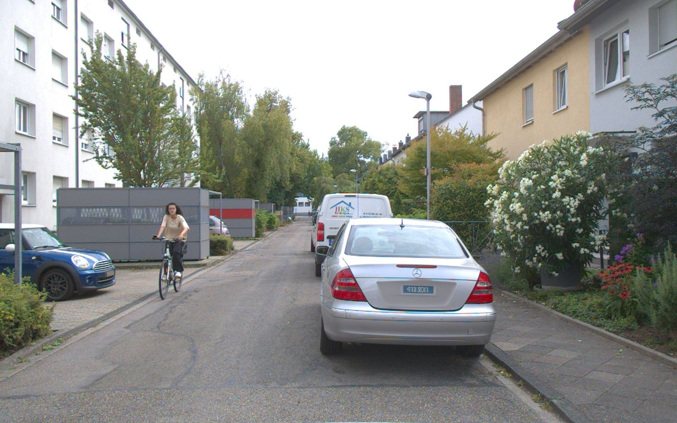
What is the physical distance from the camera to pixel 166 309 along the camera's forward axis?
973cm

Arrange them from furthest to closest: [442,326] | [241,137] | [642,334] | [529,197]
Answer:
[241,137], [529,197], [642,334], [442,326]

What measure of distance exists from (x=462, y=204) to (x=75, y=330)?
9.91 m

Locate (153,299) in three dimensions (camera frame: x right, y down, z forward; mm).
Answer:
(-3500, 1589, 11065)

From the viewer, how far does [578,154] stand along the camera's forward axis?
982cm

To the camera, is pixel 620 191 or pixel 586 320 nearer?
pixel 586 320

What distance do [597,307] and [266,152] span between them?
141ft

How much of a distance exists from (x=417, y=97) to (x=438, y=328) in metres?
11.2

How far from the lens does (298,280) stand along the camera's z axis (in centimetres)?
1328

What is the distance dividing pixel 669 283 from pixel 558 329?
5.16 ft

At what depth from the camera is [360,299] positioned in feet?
17.9

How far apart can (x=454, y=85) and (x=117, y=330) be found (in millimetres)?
34260

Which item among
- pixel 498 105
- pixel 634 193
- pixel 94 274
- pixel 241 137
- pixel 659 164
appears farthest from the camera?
pixel 241 137

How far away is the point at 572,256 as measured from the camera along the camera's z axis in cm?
930

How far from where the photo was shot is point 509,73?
64.4ft

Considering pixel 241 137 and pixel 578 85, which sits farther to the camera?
pixel 241 137

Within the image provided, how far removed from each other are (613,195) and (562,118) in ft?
26.9

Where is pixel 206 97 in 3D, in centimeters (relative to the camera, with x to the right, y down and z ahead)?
(-1125, -931, 4985)

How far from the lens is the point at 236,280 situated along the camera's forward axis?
538 inches

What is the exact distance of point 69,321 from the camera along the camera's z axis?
344 inches

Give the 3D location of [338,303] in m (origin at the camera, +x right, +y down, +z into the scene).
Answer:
(0.00, 0.82, 5.45)

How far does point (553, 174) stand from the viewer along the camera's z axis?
9690mm

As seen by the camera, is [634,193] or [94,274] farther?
[94,274]
